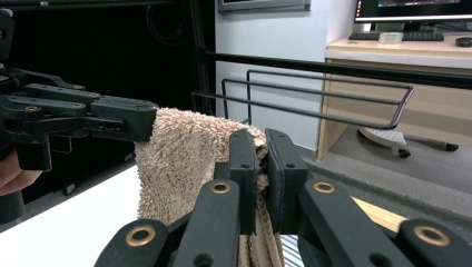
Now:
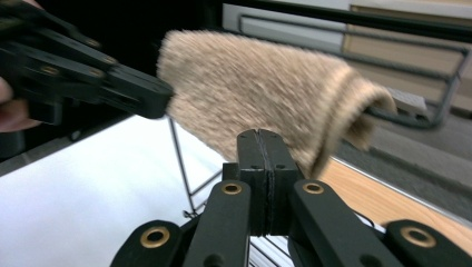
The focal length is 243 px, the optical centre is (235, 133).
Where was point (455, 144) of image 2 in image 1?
[439, 174]
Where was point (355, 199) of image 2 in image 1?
hidden
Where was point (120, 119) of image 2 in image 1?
[116, 171]
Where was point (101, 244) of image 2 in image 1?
out of view
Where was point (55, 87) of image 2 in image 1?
moved
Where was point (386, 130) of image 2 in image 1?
[374, 166]
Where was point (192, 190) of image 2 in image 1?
hidden
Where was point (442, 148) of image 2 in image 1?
[428, 179]
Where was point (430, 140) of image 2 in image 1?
[416, 172]
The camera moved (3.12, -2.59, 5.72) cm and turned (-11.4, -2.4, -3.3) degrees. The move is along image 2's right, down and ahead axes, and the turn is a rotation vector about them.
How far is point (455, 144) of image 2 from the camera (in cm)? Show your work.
In image 1: (439, 174)
Lens distortion: small
Without the rotation = (439, 174) rotated by (11.4, 2.4, 3.3) degrees = (452, 138)
Shift in y = 138 - 144 = -6 px, too small to triangulate
Depth ≈ 132.7 cm
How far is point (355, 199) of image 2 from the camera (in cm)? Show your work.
In image 1: hidden, so can't triangulate
Depth ≈ 39.5 cm
